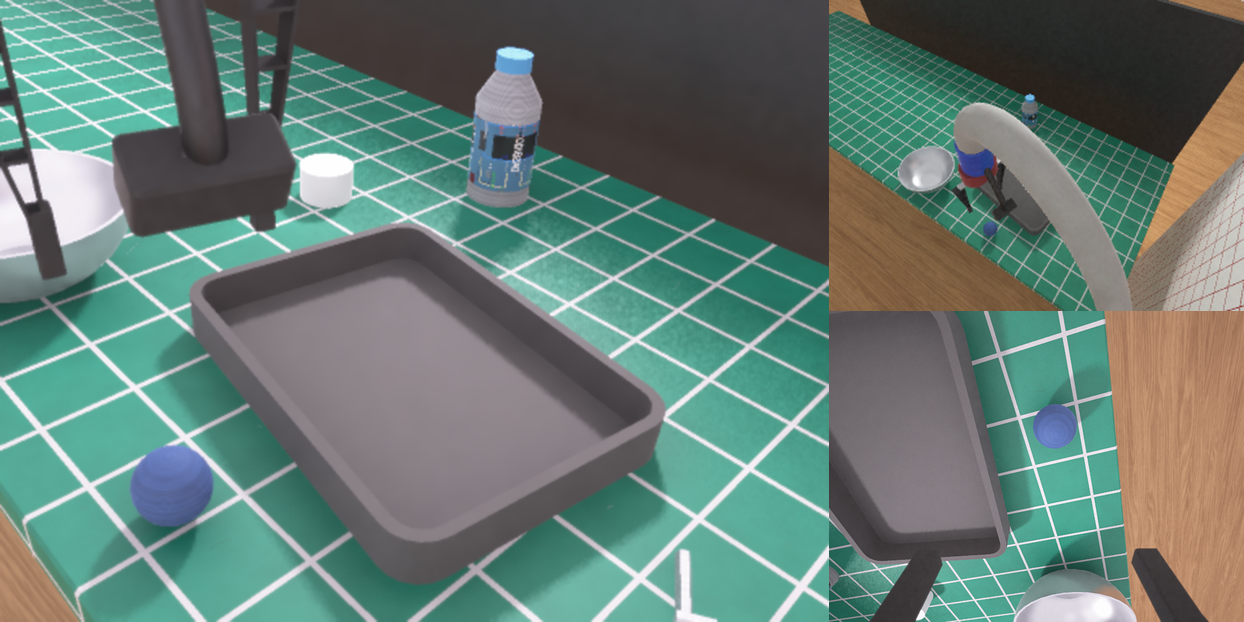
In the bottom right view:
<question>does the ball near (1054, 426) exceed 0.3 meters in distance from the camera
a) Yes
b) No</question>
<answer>b) No</answer>
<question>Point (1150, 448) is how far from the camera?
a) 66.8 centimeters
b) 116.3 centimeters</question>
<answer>b) 116.3 centimeters</answer>
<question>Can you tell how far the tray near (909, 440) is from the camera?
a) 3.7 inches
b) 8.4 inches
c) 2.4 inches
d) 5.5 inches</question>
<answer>b) 8.4 inches</answer>
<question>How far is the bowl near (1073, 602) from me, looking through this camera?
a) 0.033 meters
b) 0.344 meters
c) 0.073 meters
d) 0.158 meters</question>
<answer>b) 0.344 meters</answer>
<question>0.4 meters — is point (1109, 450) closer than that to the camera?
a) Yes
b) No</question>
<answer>a) Yes</answer>
